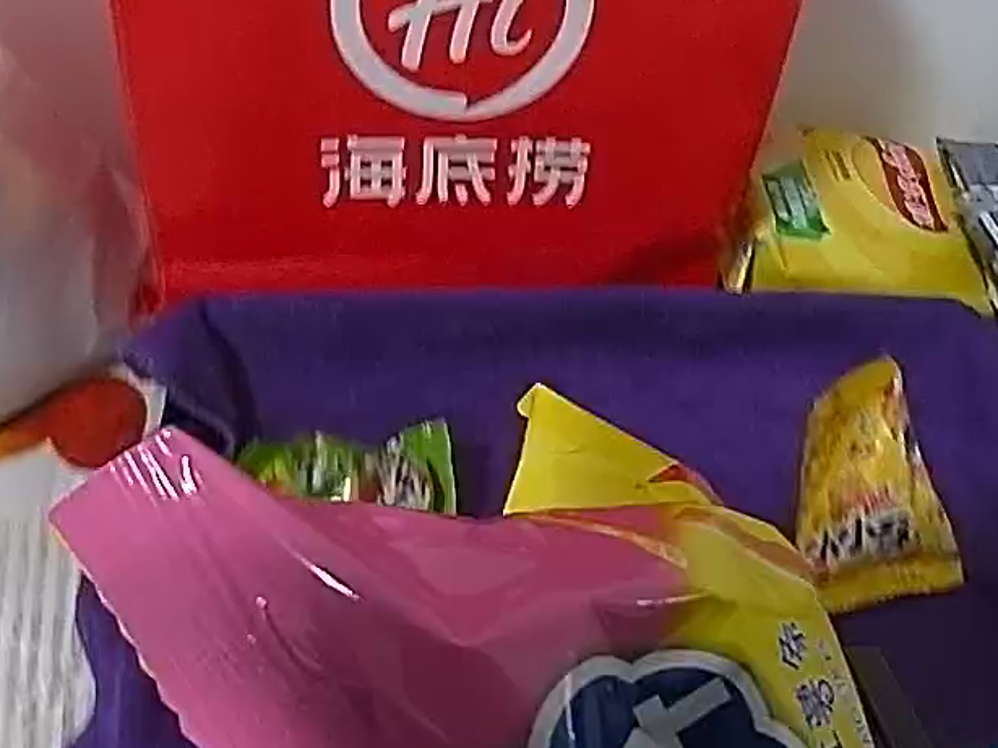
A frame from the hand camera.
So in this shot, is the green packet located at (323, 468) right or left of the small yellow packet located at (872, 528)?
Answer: Left.
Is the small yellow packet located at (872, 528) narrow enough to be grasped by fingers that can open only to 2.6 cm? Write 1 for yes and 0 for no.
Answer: 0
